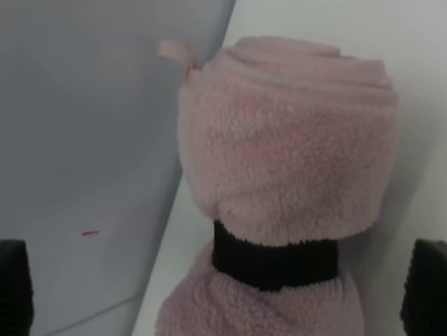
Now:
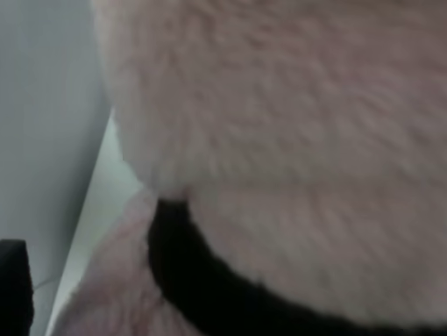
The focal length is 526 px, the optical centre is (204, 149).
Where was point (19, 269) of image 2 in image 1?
on the gripper
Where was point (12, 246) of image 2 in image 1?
on the gripper
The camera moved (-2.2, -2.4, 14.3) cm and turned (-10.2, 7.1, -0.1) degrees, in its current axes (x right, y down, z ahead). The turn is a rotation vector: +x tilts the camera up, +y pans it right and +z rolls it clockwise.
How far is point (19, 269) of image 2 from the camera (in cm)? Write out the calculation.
Same point in image 1: it moves with the camera, so can't triangulate
Estimated depth ~ 11.1 cm
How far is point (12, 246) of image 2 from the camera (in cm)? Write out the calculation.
Same point in image 1: it moves with the camera, so can't triangulate
Estimated depth ~ 11.2 cm
